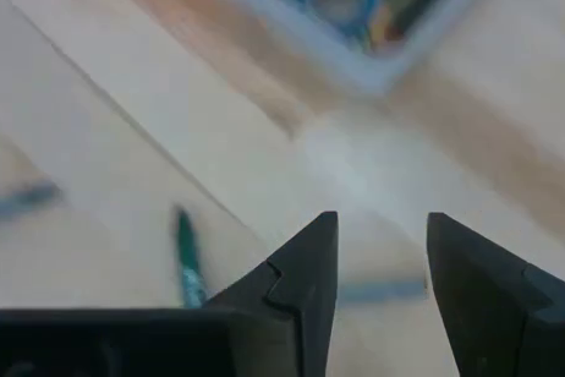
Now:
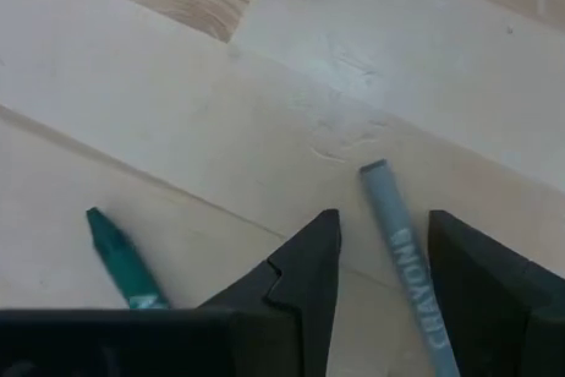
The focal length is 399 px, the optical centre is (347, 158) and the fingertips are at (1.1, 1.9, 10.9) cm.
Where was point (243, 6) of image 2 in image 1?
[306, 119]
